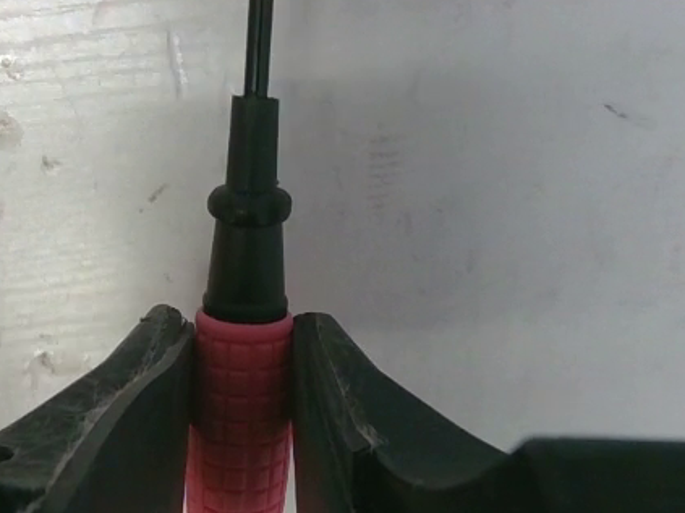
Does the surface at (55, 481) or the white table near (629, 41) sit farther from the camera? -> white table near (629, 41)
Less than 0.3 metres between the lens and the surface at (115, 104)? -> Yes.
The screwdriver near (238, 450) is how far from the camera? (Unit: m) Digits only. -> 0.135
